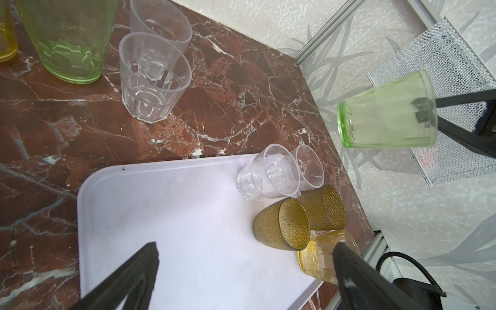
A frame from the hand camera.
Suppose I rotate this shot 90° clockwise to make it portrait. Will the amber tumbler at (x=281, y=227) sit higher or lower in the frame than the marble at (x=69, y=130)?
Answer: lower
Would the marble appear on the left or right if this photo were shown mirrored?
Answer: right
Sorting by position in the frame with the highest in the image listed first, which of the amber tumbler or the marble comes first?
Answer: the marble
Do you disagree or agree: the gripper isn't to the right of the amber tumbler in the wrist camera image.
Answer: agree
